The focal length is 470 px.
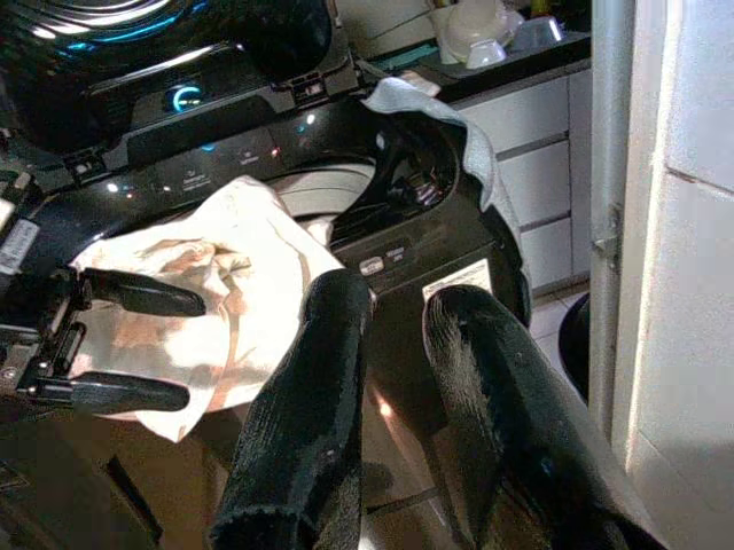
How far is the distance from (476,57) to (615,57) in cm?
81.0

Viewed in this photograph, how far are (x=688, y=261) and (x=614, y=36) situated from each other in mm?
153

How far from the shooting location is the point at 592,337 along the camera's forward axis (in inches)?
16.90

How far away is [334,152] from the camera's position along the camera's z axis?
2.291ft

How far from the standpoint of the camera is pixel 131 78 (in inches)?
24.59

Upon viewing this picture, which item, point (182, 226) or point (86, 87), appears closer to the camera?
point (182, 226)

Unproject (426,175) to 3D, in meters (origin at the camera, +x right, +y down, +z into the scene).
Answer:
(0.059, -0.086, 0.429)

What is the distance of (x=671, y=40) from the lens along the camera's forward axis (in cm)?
25.4

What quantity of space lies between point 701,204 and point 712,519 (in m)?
0.263

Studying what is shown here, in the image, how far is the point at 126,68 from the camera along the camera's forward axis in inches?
24.14

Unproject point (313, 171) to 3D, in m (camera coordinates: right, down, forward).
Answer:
(-0.081, -0.160, 0.757)

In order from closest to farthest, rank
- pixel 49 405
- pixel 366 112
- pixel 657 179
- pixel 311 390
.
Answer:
pixel 311 390, pixel 49 405, pixel 657 179, pixel 366 112

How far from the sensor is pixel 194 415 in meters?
0.334

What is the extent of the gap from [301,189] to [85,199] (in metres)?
0.326

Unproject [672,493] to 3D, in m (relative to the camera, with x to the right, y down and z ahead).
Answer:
(0.274, 0.199, 0.403)

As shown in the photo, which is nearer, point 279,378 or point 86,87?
point 279,378

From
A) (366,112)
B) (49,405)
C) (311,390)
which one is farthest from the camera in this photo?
(366,112)

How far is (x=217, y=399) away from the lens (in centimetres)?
34.6

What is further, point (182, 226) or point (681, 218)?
point (182, 226)

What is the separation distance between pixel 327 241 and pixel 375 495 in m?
0.341

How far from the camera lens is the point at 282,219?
35.1 centimetres

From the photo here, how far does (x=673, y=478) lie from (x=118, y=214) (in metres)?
0.760

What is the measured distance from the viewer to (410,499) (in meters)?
0.558
